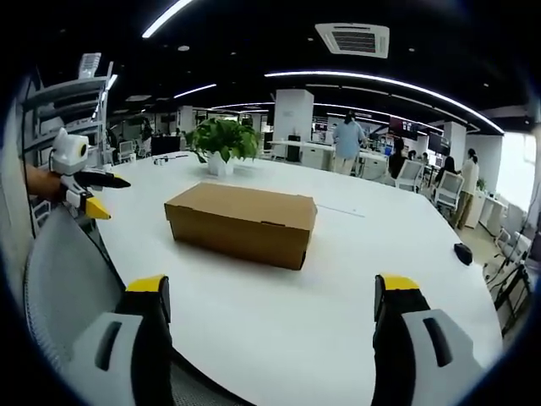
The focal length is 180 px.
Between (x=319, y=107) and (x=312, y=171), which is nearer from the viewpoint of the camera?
(x=312, y=171)

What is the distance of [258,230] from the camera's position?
11.49 inches

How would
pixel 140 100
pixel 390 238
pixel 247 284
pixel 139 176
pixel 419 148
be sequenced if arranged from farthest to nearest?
pixel 140 100 > pixel 419 148 > pixel 139 176 > pixel 390 238 > pixel 247 284

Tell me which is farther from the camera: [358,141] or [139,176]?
[358,141]

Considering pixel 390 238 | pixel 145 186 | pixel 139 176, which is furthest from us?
pixel 139 176

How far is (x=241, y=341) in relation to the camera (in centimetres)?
17.3

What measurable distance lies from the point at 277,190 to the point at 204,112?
6242 mm

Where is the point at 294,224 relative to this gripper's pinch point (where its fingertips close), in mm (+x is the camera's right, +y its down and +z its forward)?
(26, -15, 156)

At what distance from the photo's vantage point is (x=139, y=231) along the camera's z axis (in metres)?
0.37

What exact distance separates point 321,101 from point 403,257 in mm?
6427

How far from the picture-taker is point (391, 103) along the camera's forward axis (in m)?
4.20

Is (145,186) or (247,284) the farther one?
(145,186)

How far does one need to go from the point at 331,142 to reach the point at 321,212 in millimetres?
5382

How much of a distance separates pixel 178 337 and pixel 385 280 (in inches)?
9.67

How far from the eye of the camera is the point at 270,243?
297 mm

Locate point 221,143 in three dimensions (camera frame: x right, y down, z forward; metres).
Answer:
(-0.231, -0.258, 0.766)

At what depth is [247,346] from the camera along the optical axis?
6.58 inches

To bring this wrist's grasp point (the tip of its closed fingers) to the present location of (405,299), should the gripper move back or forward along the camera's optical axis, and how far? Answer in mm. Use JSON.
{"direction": "back", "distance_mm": 69}

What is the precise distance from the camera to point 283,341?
0.582 ft

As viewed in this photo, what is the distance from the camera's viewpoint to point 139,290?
0.226 feet

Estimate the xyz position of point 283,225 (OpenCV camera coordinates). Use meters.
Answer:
(0.019, 0.041, 0.281)

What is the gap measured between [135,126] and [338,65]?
21.906 ft

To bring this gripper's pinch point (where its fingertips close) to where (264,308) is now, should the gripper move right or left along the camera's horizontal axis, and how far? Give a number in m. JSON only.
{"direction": "left", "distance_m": 0.022}

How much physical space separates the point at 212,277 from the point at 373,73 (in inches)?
173.60

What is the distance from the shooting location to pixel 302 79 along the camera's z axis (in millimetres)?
4193

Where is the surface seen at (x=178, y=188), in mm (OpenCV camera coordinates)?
(-390, -49, 677)

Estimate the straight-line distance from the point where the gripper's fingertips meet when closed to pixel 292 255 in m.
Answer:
0.18
